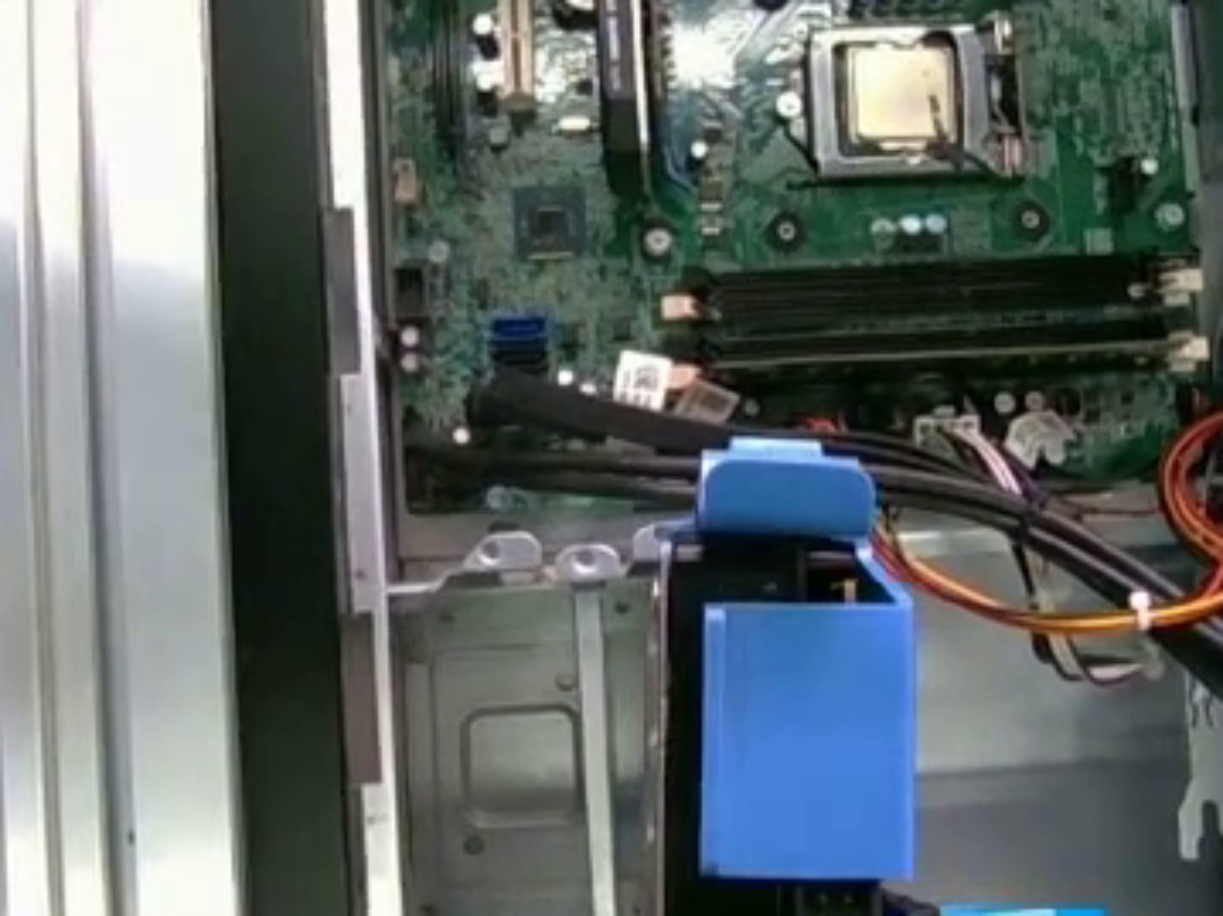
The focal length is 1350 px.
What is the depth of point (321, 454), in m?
0.246
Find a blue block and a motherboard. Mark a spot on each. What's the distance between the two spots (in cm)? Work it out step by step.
Blue block: at (809, 730), depth ≈ 11.6 cm
Motherboard: at (785, 124), depth ≈ 40.9 cm
Offset in the image plane ≈ 13.4 cm
Depth offset = 40.9 - 11.6 = 29.3 cm
Straight-line distance = sqrt(offset in the image plane^2 + depth offset^2) = sqrt(13.4^2 + 29.3^2) = 32.2 cm
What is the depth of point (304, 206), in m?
0.248
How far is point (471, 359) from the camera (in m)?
0.401
